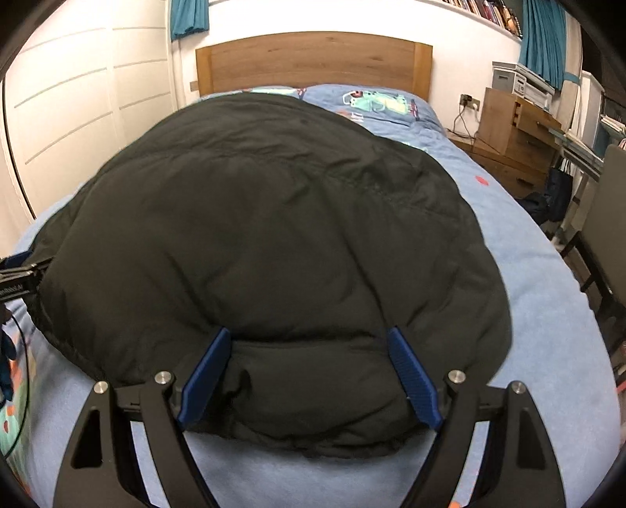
direct distance the spot at x=238, y=111–the spot at x=455, y=321 (millimeters):
247
the spot at x=132, y=286 distance from lens (millimeters):
99
camera-to-spot at x=455, y=321 distance (millimeters):
111
